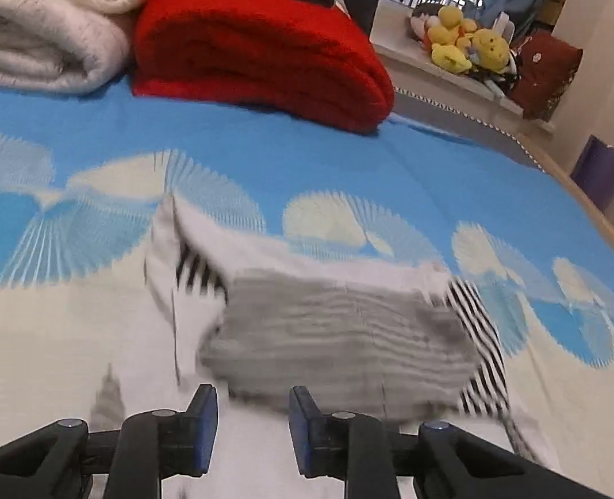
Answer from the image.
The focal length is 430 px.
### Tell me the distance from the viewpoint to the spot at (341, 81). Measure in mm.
834 mm

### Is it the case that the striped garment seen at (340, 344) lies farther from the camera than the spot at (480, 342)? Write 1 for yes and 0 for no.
0

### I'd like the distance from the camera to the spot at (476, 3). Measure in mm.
1778 mm

